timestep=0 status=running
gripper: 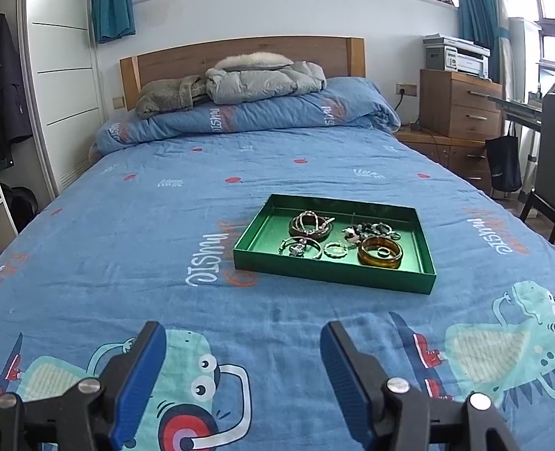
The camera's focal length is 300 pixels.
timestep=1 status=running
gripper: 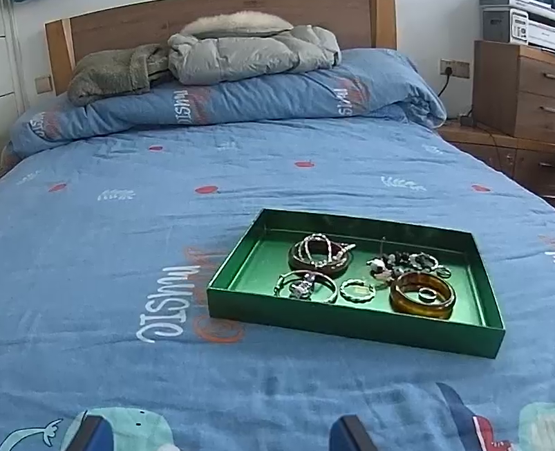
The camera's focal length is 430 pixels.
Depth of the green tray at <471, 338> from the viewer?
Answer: The distance from the camera to the green tray at <471, 338> is 36 centimetres.
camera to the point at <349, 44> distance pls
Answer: The point at <349, 44> appears at a camera distance of 180 centimetres.
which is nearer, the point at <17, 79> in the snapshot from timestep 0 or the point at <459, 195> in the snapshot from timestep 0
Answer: Checking the point at <17, 79> in the snapshot from timestep 0 against the point at <459, 195> in the snapshot from timestep 0, the one with less depth is the point at <459, 195> in the snapshot from timestep 0.
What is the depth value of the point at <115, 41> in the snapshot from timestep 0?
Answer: The point at <115, 41> in the snapshot from timestep 0 sits 154 centimetres from the camera.
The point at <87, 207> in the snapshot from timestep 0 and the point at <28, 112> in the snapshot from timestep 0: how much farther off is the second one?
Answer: The depth gap between the point at <87, 207> in the snapshot from timestep 0 and the farther point at <28, 112> in the snapshot from timestep 0 is 30 centimetres.
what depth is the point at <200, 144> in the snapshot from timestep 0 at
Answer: The camera depth at the point at <200, 144> in the snapshot from timestep 0 is 122 centimetres.
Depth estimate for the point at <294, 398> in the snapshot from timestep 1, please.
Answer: The range from the camera to the point at <294, 398> in the snapshot from timestep 1 is 33 centimetres.
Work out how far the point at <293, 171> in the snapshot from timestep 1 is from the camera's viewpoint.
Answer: From the lens, the point at <293, 171> in the snapshot from timestep 1 is about 89 centimetres away.
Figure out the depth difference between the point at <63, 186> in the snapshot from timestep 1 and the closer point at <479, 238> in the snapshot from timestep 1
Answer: The distance from the camera to the point at <63, 186> in the snapshot from timestep 1 exceeds that to the point at <479, 238> in the snapshot from timestep 1 by 28 centimetres.
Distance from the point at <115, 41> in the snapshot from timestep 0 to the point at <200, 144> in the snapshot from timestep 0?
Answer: In the real scene, the point at <200, 144> in the snapshot from timestep 0 and the point at <115, 41> in the snapshot from timestep 0 are separated by 122 centimetres, point to point.
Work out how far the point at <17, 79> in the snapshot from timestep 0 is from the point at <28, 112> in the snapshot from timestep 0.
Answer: Between the point at <17, 79> in the snapshot from timestep 0 and the point at <28, 112> in the snapshot from timestep 0, the distance is 19 centimetres.
